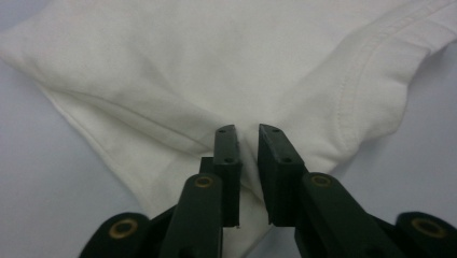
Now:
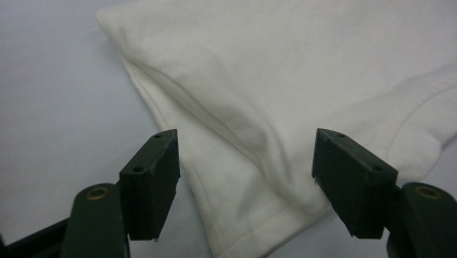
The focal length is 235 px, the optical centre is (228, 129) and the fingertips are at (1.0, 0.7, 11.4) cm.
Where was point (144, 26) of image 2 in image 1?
[54, 45]
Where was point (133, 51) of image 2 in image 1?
[52, 80]
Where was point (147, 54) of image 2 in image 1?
[68, 79]
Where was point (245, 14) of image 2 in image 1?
[169, 1]
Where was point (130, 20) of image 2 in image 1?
[37, 46]
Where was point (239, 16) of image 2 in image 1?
[163, 5]
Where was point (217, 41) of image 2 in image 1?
[142, 40]
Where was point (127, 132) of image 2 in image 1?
[64, 168]
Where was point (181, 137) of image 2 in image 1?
[124, 160]
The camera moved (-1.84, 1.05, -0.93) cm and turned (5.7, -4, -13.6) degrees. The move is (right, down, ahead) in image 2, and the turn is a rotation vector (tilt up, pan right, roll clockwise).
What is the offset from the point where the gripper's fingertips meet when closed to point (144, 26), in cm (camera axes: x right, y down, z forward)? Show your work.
Match in image 1: (54, 45)
Lens distortion: small
Corrected for the turn = (54, 45) rotated by (-5.7, 4, 13.6) degrees = (103, 40)
Parallax in x = 103 - 144 = -41 px
Pixels from centre = 103 - 228 = -125 px
Depth = (focal length * move right - pixels from centre * move ahead) / parallax = (235 * (-1.84) - (-125) * (-0.93)) / (-41) = (-432.4 - 116.25) / (-41) = -548.65 / (-41) = 13.4 cm
Right of the camera = (x - centre x) * depth / focal length = (144 - 228) * 13.4 / 235 = -4.8 cm
Down from the camera = (y - centre y) * depth / focal length = (26 - 129) * 13.4 / 235 = -5.9 cm
From the fingertips = (right, down, depth) - fingertips = (-4.8, -5.9, 13.4) - (1.0, 0.7, 11.4) = (-5.8, -6.6, 2.0) cm
Is that point where the fingertips would close? no
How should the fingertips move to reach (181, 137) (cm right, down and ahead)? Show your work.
Match in image 1: (124, 160)
Lens distortion: small
Corrected for the turn = (124, 160) rotated by (-5.7, 4, 13.6) degrees = (135, 159)
Parallax in x = 135 - 181 = -46 px
Pixels from centre = 135 - 228 = -93 px
Depth = (focal length * move right - pixels from centre * move ahead) / parallax = (235 * (-1.84) - (-93) * (-0.93)) / (-46) = (-432.4 - 86.49) / (-46) = -518.89 / (-46) = 11.3 cm
Right of the camera = (x - centre x) * depth / focal length = (181 - 228) * 11.3 / 235 = -2.3 cm
Down from the camera = (y - centre y) * depth / focal length = (137 - 129) * 11.3 / 235 = 0.4 cm
From the fingertips = (right, down, depth) - fingertips = (-2.3, 0.4, 11.3) - (1.0, 0.7, 11.4) = (-3.3, -0.3, -0.1) cm
Is that point where the fingertips would close? maybe
